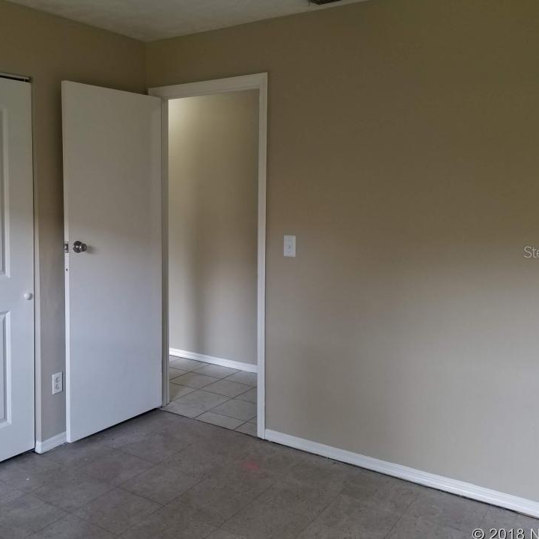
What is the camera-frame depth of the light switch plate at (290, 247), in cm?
321.9
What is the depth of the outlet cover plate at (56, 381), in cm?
329.8
